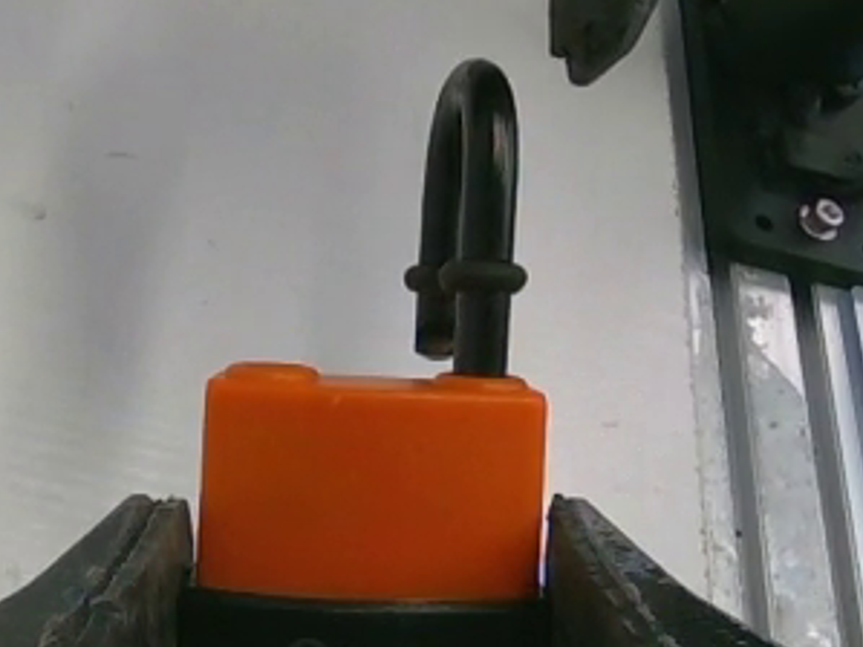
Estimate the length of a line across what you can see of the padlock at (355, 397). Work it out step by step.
Real size ≈ 4.0 cm
Edges: (209, 397), (544, 397)
Apparent size = 544 - 209 = 335 px
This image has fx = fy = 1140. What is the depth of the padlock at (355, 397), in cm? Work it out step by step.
Distance = focal length * real size / apparent size = 1140 * 4.0 / 335 = 13.6 cm
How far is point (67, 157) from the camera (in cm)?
29.4
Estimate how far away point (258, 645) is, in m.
0.13
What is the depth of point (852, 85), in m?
0.38
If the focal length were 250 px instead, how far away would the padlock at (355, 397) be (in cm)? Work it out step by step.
Distance = focal length * real size / apparent size = 250 * 4.0 / 335 = 3.0 cm
